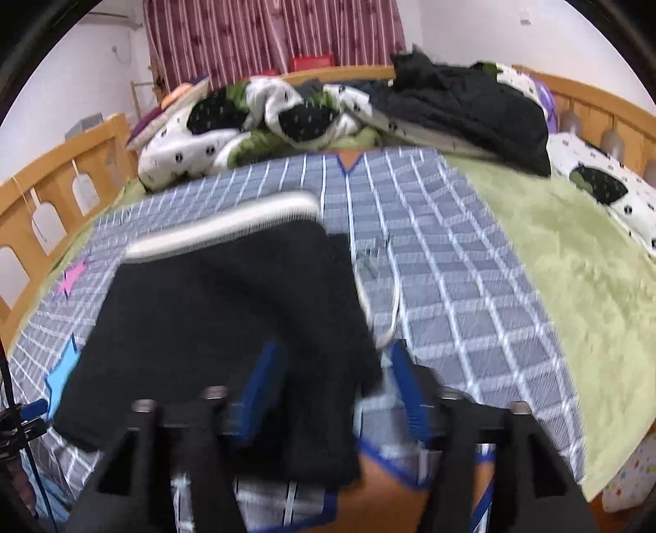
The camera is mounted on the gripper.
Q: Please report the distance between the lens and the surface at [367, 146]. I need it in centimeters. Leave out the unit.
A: 61.3
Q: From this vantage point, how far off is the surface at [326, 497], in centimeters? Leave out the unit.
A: 11.7
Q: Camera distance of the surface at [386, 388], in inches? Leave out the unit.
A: 6.8
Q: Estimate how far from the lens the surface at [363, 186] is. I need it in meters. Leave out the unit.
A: 0.419
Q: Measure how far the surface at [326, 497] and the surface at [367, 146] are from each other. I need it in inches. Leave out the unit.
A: 27.9
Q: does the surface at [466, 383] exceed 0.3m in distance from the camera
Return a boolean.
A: False
